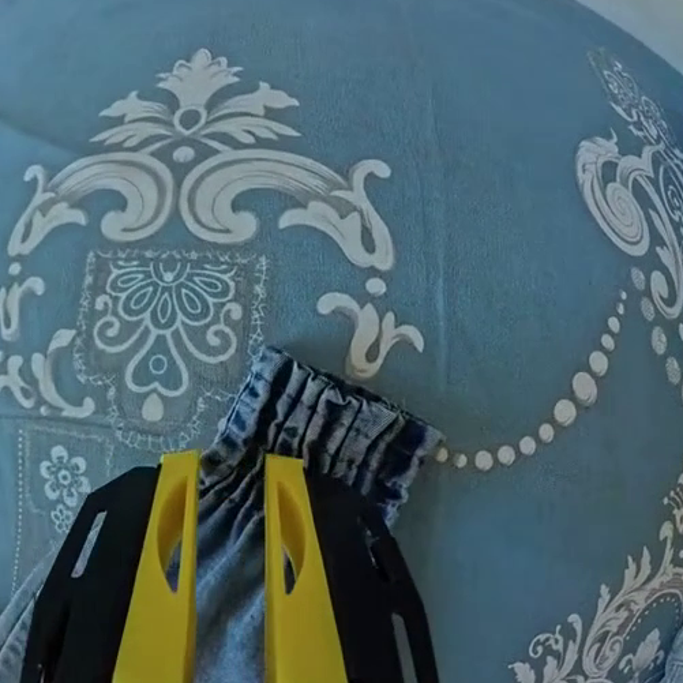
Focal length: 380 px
pixel column 214, row 419 distance to camera	20.4 cm
depth reading for pixel column 458, row 633	19.3 cm
pixel column 559, row 357 camera distance	23.9 cm
pixel column 563, row 469 range from camera	22.4 cm
